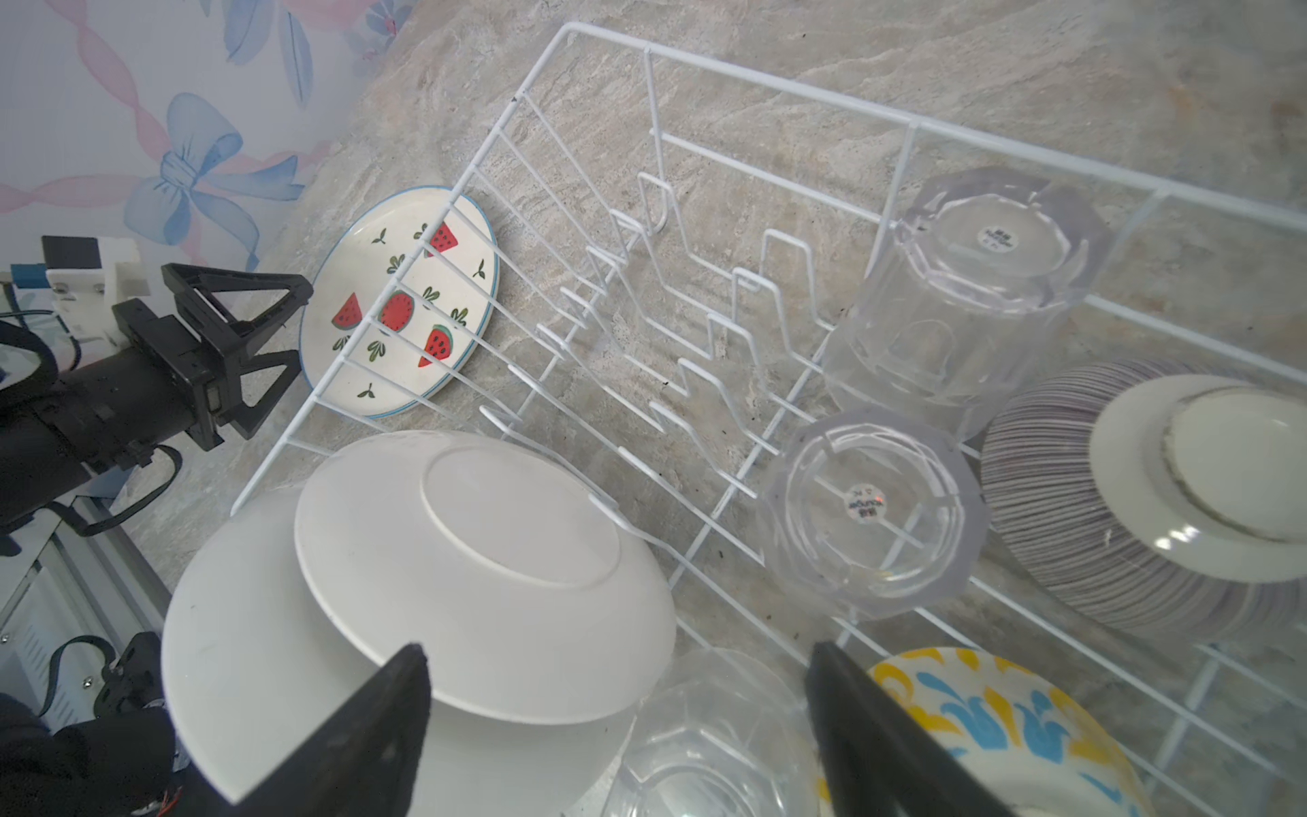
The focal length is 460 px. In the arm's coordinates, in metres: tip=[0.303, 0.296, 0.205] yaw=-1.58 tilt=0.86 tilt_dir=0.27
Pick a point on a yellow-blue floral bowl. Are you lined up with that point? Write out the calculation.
Yellow-blue floral bowl: at (991, 729)
Spot straight below the gripper: (715, 614)
Gap right in the picture ≈ 0.105 m
Gap up in the picture ≈ -0.032 m
Picture right, in the arm's axes = (cos(yaw), sin(yaw)) = (cos(-1.58), sin(-1.58)) = (-0.009, -1.000)
Picture up, in the arm's axes = (-sin(yaw), cos(yaw)) = (1.000, -0.009)
Move = gap right × picture right + gap up × picture up = 0.105 × (-0.009, -1.000) + (-0.032) × (1.000, -0.009) = (-0.033, -0.105) m
Target = tip + move = (0.303, 0.296) + (-0.033, -0.105) = (0.270, 0.191) m
Length of the move = √((-0.033)² + (-0.105)²) = 0.110 m
Lined up (within 0.02 m)? 0.110 ≥ 0.02, so no
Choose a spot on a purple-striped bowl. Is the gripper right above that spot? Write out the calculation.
Purple-striped bowl: at (1132, 509)
Spot straight below the gripper: (715, 614)
Gap right in the picture ≈ 0.156 m
Gap up in the picture ≈ 0.037 m
Picture right, in the arm's axes = (cos(yaw), sin(yaw)) = (cos(-1.58), sin(-1.58)) = (-0.009, -1.000)
Picture up, in the arm's axes = (-sin(yaw), cos(yaw)) = (1.000, -0.009)
Move = gap right × picture right + gap up × picture up = 0.156 × (-0.009, -1.000) + 0.037 × (1.000, -0.009) = (0.036, -0.156) m
Target = tip + move = (0.303, 0.296) + (0.036, -0.156) = (0.339, 0.140) m
Length of the move = √(0.036² + (-0.156)²) = 0.160 m
Lined up (within 0.02 m)? 0.160 ≥ 0.02, so no
